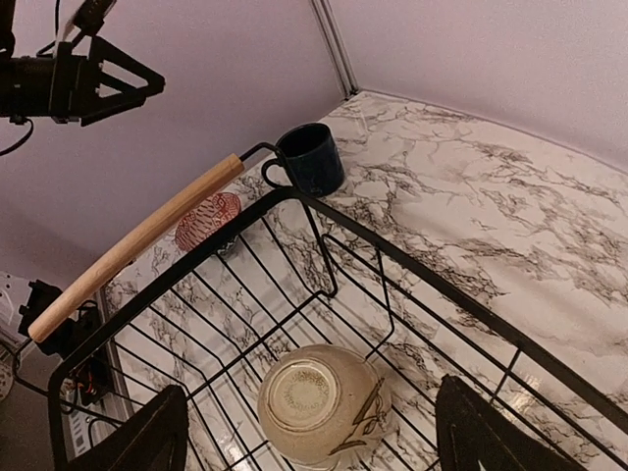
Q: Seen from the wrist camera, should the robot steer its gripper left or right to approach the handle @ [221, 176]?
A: Left.
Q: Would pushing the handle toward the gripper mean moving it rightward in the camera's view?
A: Yes.
